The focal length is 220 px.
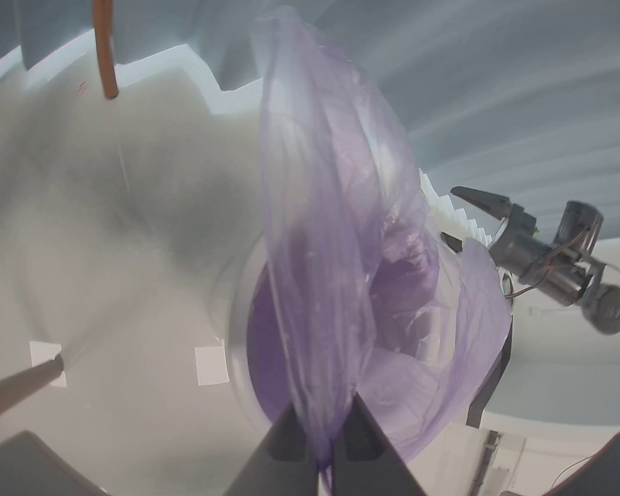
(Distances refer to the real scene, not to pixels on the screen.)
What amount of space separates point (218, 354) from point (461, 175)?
2.790 feet

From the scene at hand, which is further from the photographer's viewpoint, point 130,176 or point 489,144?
point 489,144

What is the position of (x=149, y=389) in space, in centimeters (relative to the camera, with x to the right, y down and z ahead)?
(-23.3, 19.7, 22.9)

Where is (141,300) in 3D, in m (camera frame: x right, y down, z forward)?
(-0.237, 0.069, 0.254)

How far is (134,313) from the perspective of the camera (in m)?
0.244

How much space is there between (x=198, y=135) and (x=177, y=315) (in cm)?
29.7

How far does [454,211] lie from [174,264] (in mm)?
1038

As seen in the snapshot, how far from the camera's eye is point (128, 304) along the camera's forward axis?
24.2 centimetres

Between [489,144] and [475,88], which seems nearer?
[475,88]

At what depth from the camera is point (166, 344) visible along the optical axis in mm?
260

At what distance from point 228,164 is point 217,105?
0.128 m

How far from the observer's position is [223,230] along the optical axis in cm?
33.9

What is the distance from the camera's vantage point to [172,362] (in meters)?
0.259

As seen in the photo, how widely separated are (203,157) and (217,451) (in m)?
0.495

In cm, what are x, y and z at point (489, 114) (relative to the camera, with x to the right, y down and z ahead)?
(43.7, -34.3, 38.9)

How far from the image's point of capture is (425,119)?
15.56 inches

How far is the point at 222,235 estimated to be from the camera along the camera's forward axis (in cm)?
33.7

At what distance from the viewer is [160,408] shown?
0.752 ft

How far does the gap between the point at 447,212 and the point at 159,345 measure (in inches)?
39.94

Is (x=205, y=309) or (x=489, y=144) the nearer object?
(x=205, y=309)

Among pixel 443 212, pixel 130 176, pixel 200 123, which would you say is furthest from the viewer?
pixel 443 212

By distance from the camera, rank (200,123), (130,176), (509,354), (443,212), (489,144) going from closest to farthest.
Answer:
(130,176) < (200,123) < (489,144) < (443,212) < (509,354)

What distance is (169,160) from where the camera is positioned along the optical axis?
301 millimetres
